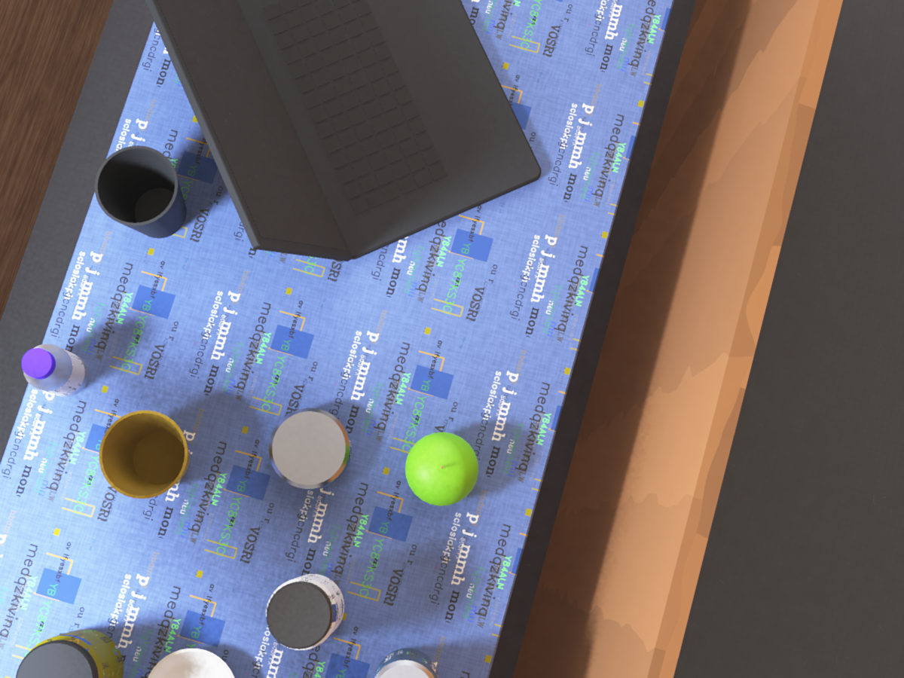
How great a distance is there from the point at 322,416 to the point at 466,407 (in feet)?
0.517

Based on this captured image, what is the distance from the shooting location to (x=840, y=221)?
213.5cm

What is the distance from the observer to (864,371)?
2094mm

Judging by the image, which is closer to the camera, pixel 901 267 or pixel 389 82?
pixel 389 82

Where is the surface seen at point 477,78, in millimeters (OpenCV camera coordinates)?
(28, -292, 1344)

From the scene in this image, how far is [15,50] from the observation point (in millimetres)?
1850

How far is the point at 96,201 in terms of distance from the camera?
4.356 ft

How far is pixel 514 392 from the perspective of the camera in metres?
1.302

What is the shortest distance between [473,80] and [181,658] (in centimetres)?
69.9

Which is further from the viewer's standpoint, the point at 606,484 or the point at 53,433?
the point at 606,484

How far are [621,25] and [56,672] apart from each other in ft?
3.000

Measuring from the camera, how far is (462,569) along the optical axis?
1272mm

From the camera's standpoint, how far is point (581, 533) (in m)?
1.639

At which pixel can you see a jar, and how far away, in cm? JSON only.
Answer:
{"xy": [304, 611], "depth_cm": 113.8}

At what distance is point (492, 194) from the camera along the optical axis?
1.323m

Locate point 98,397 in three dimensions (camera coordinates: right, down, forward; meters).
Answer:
(-0.382, 0.063, 1.294)

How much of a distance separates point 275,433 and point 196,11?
0.442m

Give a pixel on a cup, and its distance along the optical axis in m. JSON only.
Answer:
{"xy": [141, 191], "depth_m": 1.318}

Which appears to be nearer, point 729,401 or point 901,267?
point 729,401
